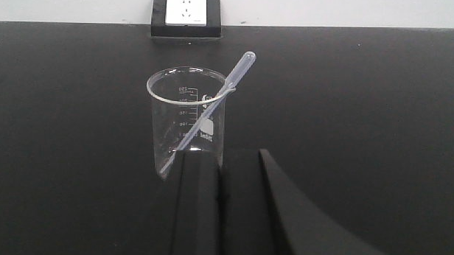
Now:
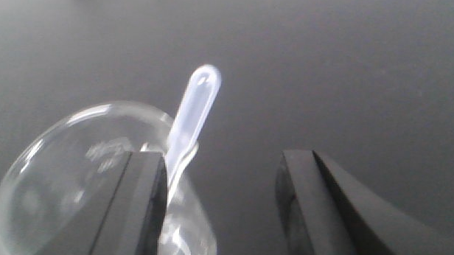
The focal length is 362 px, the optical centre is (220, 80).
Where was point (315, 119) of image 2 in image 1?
[289, 135]
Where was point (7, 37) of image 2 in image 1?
[108, 54]
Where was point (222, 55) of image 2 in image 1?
[244, 95]
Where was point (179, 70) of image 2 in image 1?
hidden
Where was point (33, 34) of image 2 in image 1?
[126, 56]
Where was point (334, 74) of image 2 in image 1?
[308, 120]
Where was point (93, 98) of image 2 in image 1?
hidden
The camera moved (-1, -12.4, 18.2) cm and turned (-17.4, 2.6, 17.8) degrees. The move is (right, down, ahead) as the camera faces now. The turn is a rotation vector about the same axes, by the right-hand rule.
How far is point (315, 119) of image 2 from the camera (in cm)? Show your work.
Same point in image 1: (289, 135)
Lens distortion: small
With the camera's turn undone = (289, 135) rotated by (17.4, -2.6, -17.8) degrees = (269, 5)
Shift in y = 5 - 119 = -114 px
Pixels from centre = 5 - 80 = -75 px
Depth = (focal length * move down - pixels from centre * move ahead) / shift = (362 * (-12.4) - (-75) * 18.2) / (-114) = (-4488.8 - (-1365)) / (-114) = -3123.8 / (-114) = 27.4 cm
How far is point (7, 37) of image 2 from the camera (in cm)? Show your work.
Same point in image 1: (108, 54)
Lens distortion: small
With the camera's turn undone = (108, 54) rotated by (17.4, -2.6, -17.8) degrees = (62, -20)
Shift in y = -20 - 37 = -57 px
Pixels from centre = -20 - 80 = -100 px
Depth = (focal length * move down - pixels from centre * move ahead) / shift = (362 * (-12.4) - (-100) * 18.2) / (-57) = (-4488.8 - (-1820)) / (-57) = -2668.8 / (-57) = 46.8 cm
